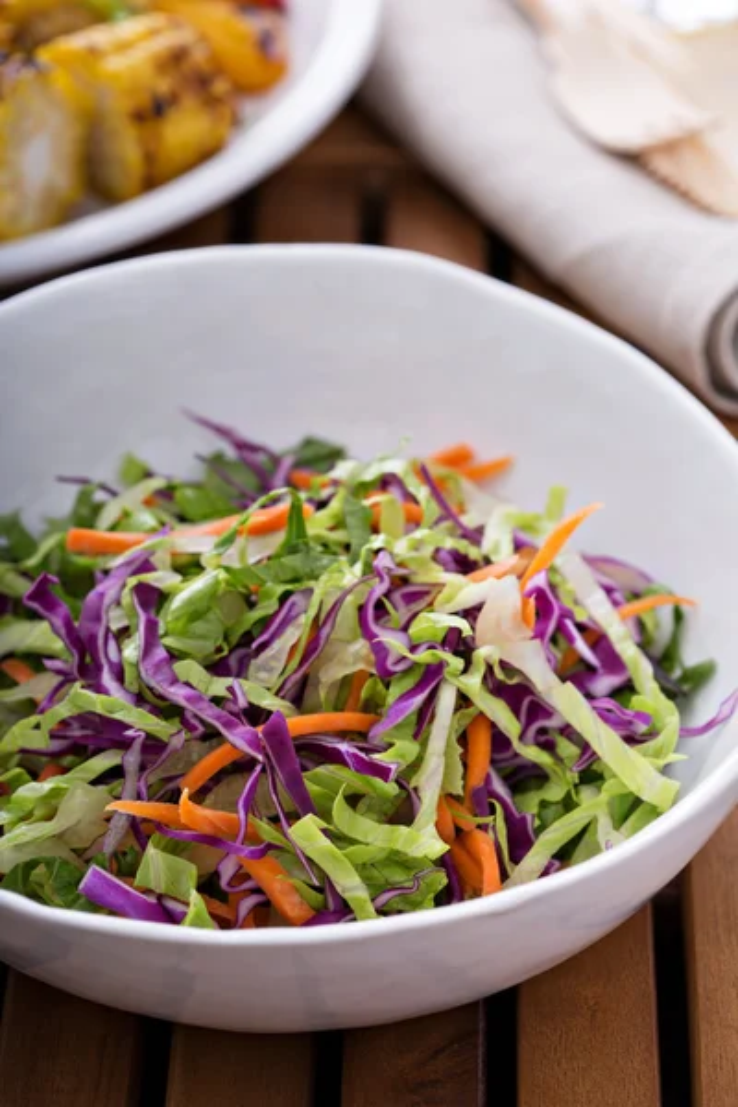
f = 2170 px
Q: distance between the shredded carrot at (187, 532) and the purple cabbage strip at (176, 687)? No need to be exact. -> About 6 centimetres
Q: distance between the spot at (102, 168) and the spot at (292, 838)? No need to be exact. -> About 28 centimetres
Q: distance between the spot at (495, 152) and the spot at (593, 39)? No need to be exact. -> About 5 centimetres
In this image, is the shredded carrot at (187, 532) over 29 centimetres away from the camera? -> Yes
